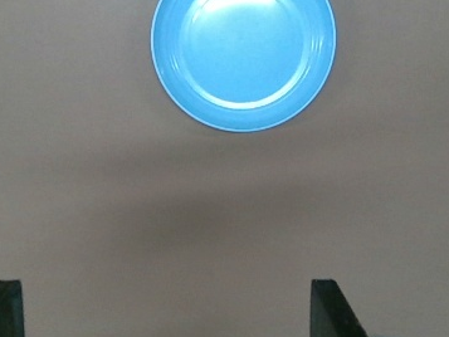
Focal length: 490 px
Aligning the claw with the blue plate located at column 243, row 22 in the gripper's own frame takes 2.3 inches right and 4.8 inches up.
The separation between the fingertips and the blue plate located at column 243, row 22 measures 16.1 inches.
